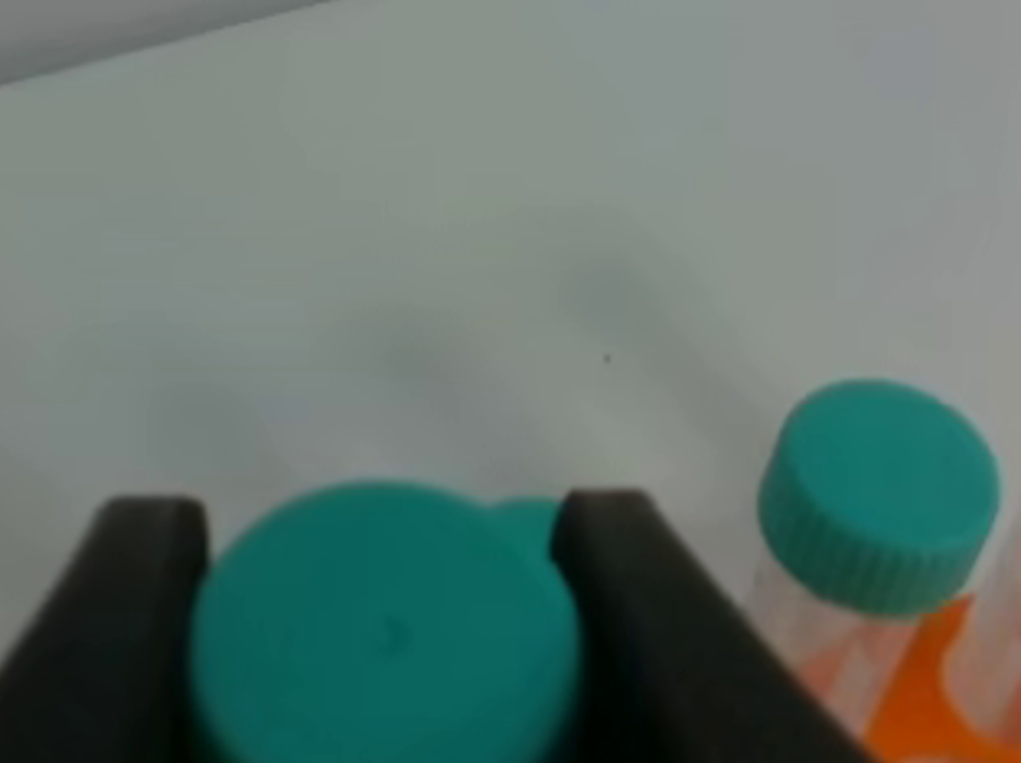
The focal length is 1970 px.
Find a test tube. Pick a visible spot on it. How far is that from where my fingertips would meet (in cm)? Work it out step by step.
Where the fingertips would meet: pixel (385, 635), depth ≈ 12.4 cm
Test tube: pixel (386, 679), depth ≈ 9.8 cm
Forward = object depth − fingertip depth = 9.8 − 12.4 = -2.6 cm
Right of the fingertips ≈ -0.1 cm
Down from the fingertips ≈ -0.4 cm
Straight-line distance = √(forward² + right² + down²) = √((-2.6)² + (-0.1)² + (-0.4)²) = 2.6 cm
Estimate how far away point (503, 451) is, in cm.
34.4
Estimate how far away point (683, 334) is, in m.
0.36
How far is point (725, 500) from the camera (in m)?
0.34
